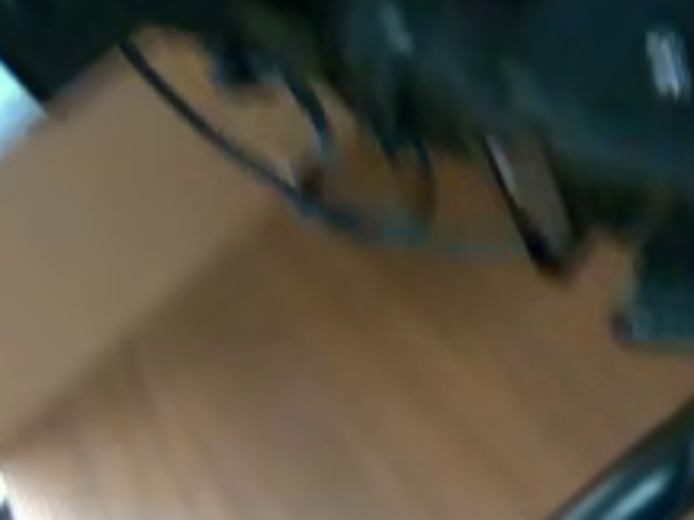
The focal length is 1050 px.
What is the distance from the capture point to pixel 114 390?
0.952m

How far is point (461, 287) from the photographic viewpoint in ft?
2.602

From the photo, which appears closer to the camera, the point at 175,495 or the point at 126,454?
the point at 175,495

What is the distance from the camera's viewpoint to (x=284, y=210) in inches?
39.42

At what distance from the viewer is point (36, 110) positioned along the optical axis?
257 millimetres

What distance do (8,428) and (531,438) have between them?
1.815ft

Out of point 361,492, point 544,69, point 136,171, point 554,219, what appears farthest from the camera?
point 136,171

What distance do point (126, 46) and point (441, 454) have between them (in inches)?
19.29

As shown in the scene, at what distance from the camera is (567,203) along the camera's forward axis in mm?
229

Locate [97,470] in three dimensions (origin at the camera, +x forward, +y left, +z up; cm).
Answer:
(88.5, 21.4, -18.1)

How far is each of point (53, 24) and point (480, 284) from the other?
56.7cm

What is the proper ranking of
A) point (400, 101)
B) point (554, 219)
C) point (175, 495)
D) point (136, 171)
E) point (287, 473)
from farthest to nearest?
point (136, 171)
point (175, 495)
point (287, 473)
point (400, 101)
point (554, 219)

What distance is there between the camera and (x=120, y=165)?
0.929m

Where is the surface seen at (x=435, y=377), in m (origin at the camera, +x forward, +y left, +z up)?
(0.743, -0.062, -0.084)

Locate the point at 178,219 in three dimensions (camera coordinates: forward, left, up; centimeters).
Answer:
(97.7, 15.9, 3.7)

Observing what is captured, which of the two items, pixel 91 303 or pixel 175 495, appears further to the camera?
pixel 91 303

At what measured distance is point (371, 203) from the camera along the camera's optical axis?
3.059ft

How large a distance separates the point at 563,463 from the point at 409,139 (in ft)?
1.354

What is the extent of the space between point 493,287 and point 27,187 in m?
0.414

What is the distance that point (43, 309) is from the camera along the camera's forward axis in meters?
0.956

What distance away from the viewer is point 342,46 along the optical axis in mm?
267

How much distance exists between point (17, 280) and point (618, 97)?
32.22 inches

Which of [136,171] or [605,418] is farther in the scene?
[136,171]
